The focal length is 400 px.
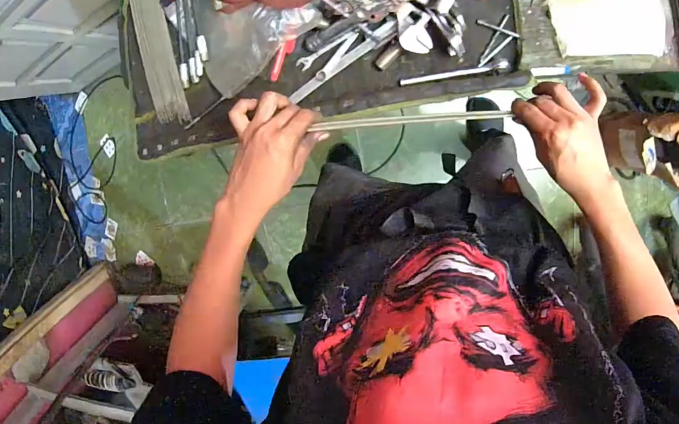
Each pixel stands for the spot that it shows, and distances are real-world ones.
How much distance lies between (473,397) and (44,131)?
6.016 feet

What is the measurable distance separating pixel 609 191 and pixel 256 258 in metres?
1.286

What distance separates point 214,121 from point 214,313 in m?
0.311

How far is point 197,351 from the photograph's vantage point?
401 millimetres

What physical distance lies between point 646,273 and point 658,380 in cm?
12.6

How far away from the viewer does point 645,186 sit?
1.241m

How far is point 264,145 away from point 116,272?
4.811 feet

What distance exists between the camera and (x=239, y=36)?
0.509 m

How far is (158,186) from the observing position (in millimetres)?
1452

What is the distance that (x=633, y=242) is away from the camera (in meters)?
0.340

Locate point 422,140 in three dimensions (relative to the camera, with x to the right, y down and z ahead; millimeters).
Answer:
(281, -244, 1300)

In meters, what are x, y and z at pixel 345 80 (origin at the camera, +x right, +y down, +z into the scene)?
(0.006, -0.190, 0.551)

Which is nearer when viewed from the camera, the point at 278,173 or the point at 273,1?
the point at 278,173

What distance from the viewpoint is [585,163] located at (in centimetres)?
35.8

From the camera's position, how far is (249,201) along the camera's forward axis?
0.425 meters

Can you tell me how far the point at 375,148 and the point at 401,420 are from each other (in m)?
1.168

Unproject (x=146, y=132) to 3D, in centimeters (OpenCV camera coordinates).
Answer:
(-32.7, -12.6, 59.4)

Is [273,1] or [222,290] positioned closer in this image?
[222,290]

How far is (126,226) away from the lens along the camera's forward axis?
1.497 meters

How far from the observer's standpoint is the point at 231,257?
1.375ft
